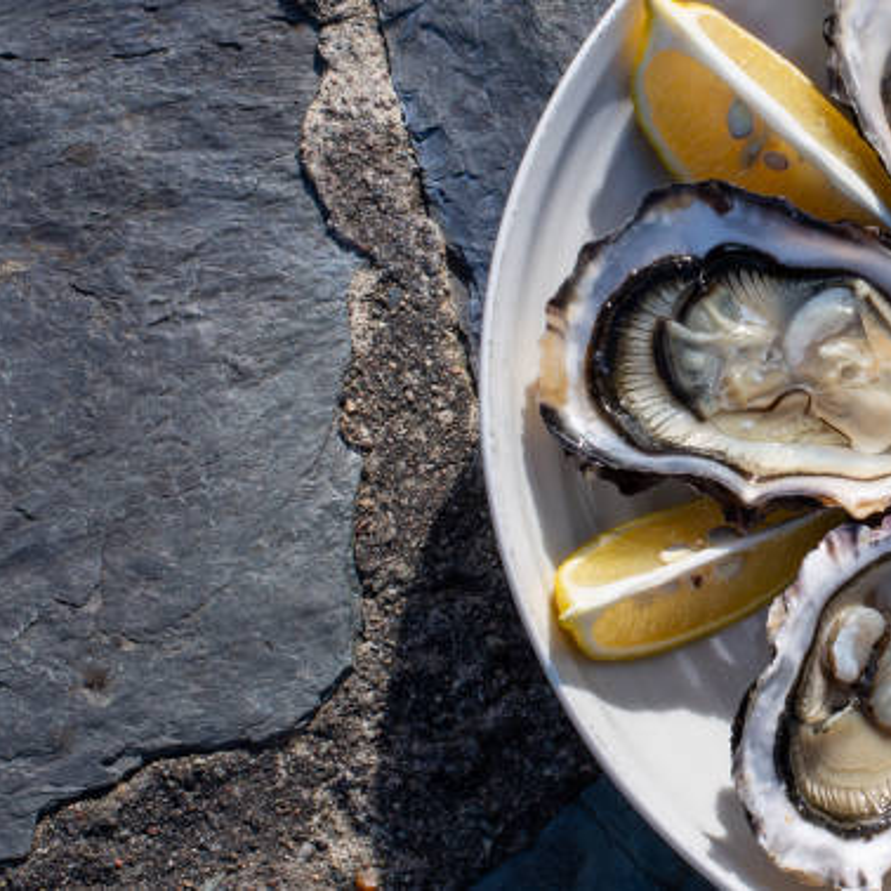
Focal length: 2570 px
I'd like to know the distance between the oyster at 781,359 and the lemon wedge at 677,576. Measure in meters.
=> 0.060 metres
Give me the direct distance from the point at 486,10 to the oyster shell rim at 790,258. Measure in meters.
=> 0.091 metres
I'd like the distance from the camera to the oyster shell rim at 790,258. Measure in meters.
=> 0.551 metres
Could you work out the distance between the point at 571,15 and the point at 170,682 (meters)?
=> 0.175 metres
